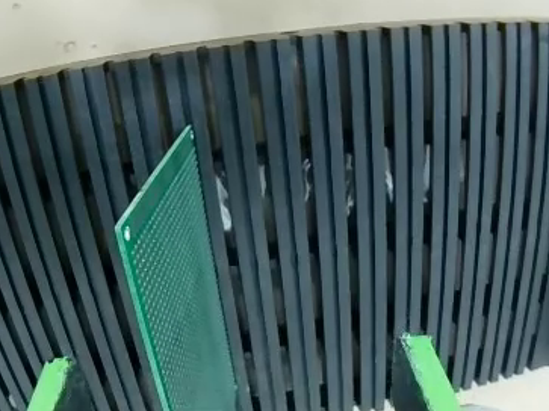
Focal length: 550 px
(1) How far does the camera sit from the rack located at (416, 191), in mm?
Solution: 207 mm
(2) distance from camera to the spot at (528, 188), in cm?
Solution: 21.7 cm
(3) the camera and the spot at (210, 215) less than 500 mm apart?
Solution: Yes
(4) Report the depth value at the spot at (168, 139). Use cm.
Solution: 18.8 cm
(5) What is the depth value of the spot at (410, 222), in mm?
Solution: 213 mm
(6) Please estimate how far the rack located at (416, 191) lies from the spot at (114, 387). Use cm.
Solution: 15.3 cm
